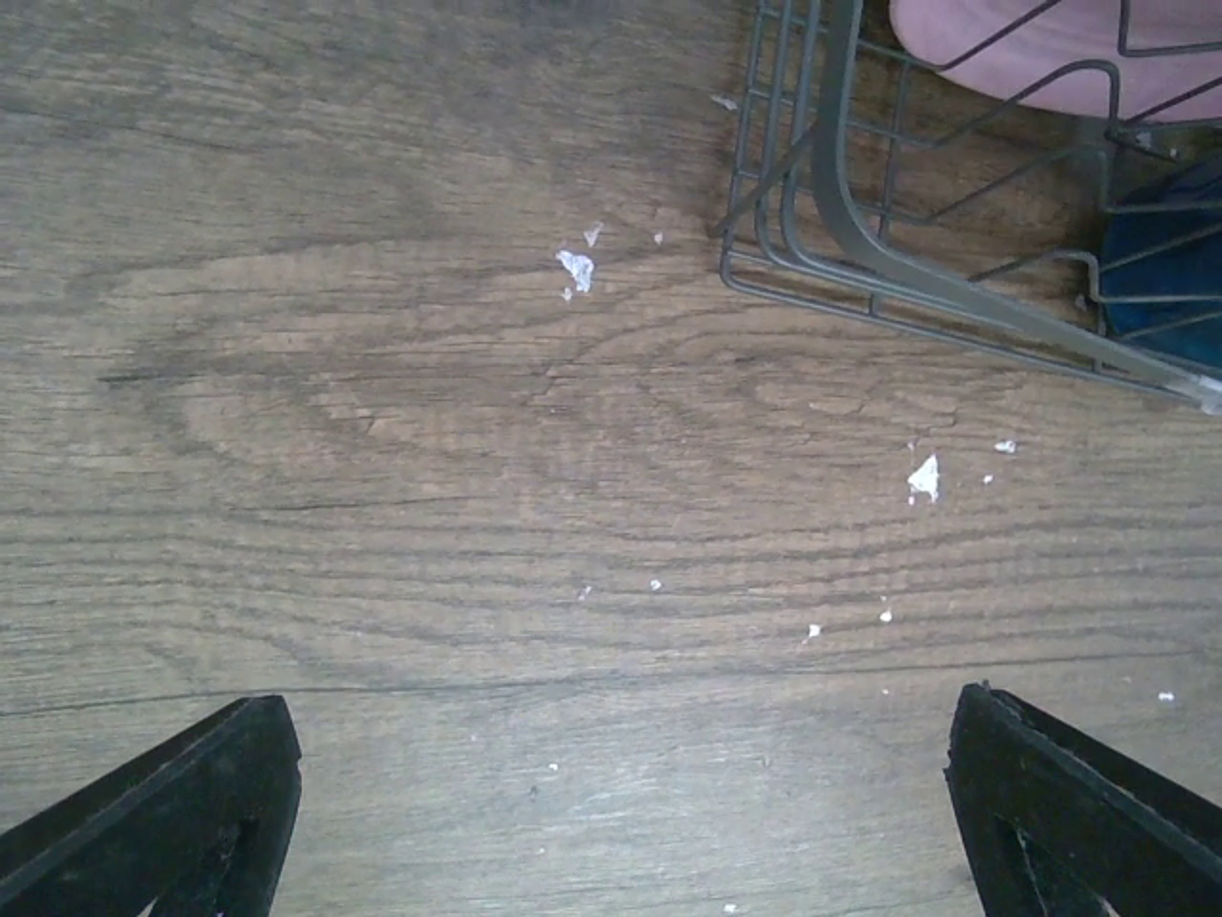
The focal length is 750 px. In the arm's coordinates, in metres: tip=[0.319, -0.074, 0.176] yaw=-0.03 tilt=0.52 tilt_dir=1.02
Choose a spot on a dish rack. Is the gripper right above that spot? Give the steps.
Dish rack: at (909, 201)
Going straight down, the gripper lands at: (487, 574)
Error right in the picture ≈ 0.170 m
Error up in the picture ≈ 0.143 m
Picture right, in the arm's axes = (cos(yaw), sin(yaw)) = (cos(-0.03), sin(-0.03)) = (1.000, -0.030)
Picture up, in the arm's axes = (-sin(yaw), cos(yaw)) = (0.030, 1.000)
Move = error right × picture right + error up × picture up = 0.170 × (1.000, -0.030) + 0.143 × (0.030, 1.000) = (0.174, 0.138) m
Target = tip + move = (0.319, -0.074) + (0.174, 0.138) = (0.493, 0.064) m
Distance to move = √(0.174² + 0.138²) = 0.222 m
Lined up (within 0.02 m)? 0.222 ≥ 0.02, so no
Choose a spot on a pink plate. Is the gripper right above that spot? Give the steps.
Pink plate: at (944, 39)
Going straight down, the gripper lands at: (487, 574)
Error right in the picture ≈ 0.151 m
Error up in the picture ≈ 0.182 m
Picture right, in the arm's axes = (cos(yaw), sin(yaw)) = (cos(-0.03), sin(-0.03)) = (1.000, -0.030)
Picture up, in the arm's axes = (-sin(yaw), cos(yaw)) = (0.030, 1.000)
Move = error right × picture right + error up × picture up = 0.151 × (1.000, -0.030) + 0.182 × (0.030, 1.000) = (0.156, 0.177) m
Target = tip + move = (0.319, -0.074) + (0.156, 0.177) = (0.475, 0.103) m
Distance to move = √(0.156² + 0.177²) = 0.236 m
Lined up (within 0.02 m)? 0.236 ≥ 0.02, so no
